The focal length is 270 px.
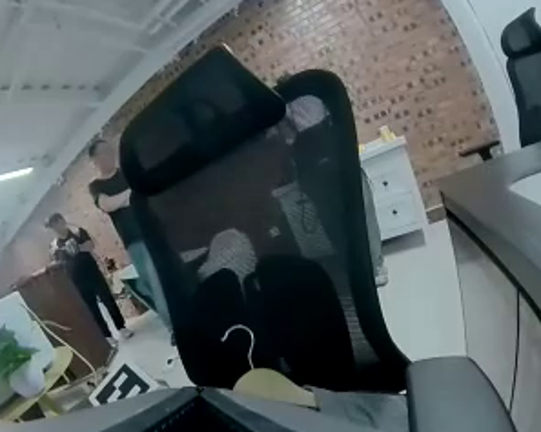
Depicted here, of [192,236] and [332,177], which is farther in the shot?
[192,236]

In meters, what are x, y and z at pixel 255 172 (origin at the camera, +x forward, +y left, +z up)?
(0.472, 0.024, 0.074)

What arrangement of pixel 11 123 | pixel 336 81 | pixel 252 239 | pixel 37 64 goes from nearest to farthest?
pixel 336 81
pixel 252 239
pixel 37 64
pixel 11 123

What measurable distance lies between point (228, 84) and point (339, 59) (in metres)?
2.20

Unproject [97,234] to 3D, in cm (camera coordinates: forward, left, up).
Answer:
(364.8, 261.8, -21.9)

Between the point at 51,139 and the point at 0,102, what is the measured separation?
1622 millimetres

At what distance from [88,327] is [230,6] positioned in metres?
3.05

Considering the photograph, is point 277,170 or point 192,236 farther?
point 192,236

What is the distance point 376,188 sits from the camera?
1994 millimetres

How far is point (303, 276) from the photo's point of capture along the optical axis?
45.7 cm

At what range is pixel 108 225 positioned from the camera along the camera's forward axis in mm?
3514

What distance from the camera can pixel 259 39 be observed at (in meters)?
2.33

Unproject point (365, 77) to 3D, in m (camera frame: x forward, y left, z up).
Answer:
(2.212, -0.798, 1.130)

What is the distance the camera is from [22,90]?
201.0cm

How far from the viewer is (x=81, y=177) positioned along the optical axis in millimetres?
3435

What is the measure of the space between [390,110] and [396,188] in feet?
2.40

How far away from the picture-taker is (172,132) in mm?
480

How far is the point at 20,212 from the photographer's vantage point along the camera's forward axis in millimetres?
3940

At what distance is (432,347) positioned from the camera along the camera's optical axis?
1159 millimetres

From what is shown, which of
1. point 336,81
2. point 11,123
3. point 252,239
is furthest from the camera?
point 11,123

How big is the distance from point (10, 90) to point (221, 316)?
302.9 centimetres

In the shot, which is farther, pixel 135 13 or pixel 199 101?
pixel 135 13

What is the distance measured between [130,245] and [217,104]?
1.92 meters
